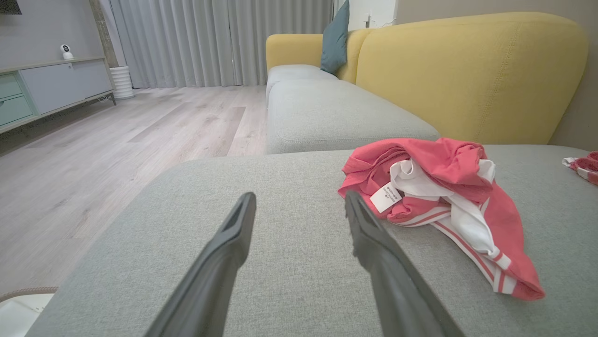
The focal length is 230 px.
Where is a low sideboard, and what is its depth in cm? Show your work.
Pixel: (46, 88)
Endpoints: (49, 62), (57, 111)
Size in pixels = sqrt((57 - 49)^2 + (111 - 62)^2) = 50 px
Actual size ≈ 38.2 cm
Depth = focal length * actual size / size in pixels = 230 * 38.2 / 50 = 175.7 cm
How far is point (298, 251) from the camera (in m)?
0.257
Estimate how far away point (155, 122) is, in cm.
191.7
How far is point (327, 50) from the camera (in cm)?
187.3
